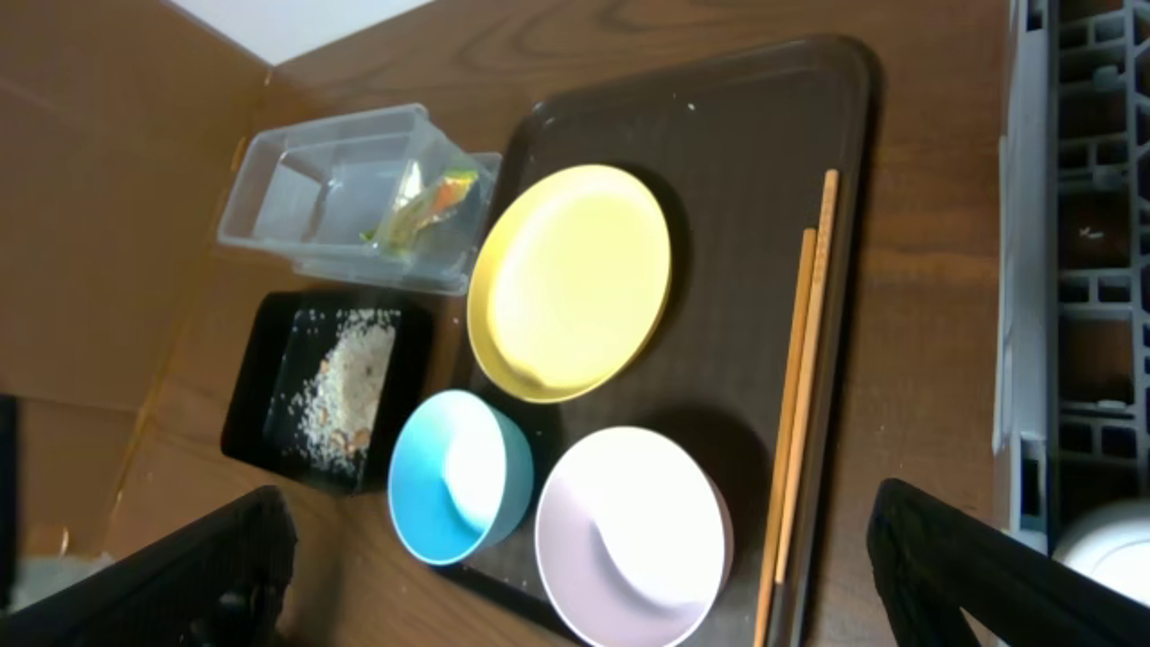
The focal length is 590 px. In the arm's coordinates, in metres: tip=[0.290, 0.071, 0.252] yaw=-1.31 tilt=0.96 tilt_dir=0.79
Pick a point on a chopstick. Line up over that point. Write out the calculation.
Chopstick: pixel (809, 232)
Spot straight below the gripper: (869, 538)
Gap right in the picture: about -0.005 m
Gap up in the picture: about 0.171 m
Picture right, in the arm's axes = (cos(yaw), sin(yaw)) = (cos(-1.31), sin(-1.31)) = (0.258, -0.966)
Picture up, in the arm's axes = (-sin(yaw), cos(yaw)) = (0.966, 0.258)
Move = gap right * picture right + gap up * picture up = -0.005 * (0.258, -0.966) + 0.171 * (0.966, 0.258) = (0.164, 0.049) m
Goal = tip + move = (0.290, 0.071) + (0.164, 0.049) = (0.454, 0.120) m
Length of the move = sqrt(0.164^2 + 0.049^2) = 0.171 m
Lined up before the move (within 0.02 m)? 0.171 >= 0.02, so no
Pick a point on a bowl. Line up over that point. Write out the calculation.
Bowl: pixel (633, 520)
Spot straight below the gripper: (869, 538)
Gap right in the picture: about -0.131 m
Gap up in the picture: about 0.010 m
Picture right, in the arm's axes = (cos(yaw), sin(yaw)) = (cos(-1.31), sin(-1.31)) = (0.258, -0.966)
Picture up, in the arm's axes = (-sin(yaw), cos(yaw)) = (0.966, 0.258)
Move = gap right * picture right + gap up * picture up = -0.131 * (0.258, -0.966) + 0.010 * (0.966, 0.258) = (-0.024, 0.129) m
Goal = tip + move = (0.290, 0.071) + (-0.024, 0.129) = (0.266, 0.200) m
Length of the move = sqrt((-0.024)^2 + 0.129^2) = 0.131 m
Lined up before the move (within 0.02 m)? 0.131 >= 0.02, so no
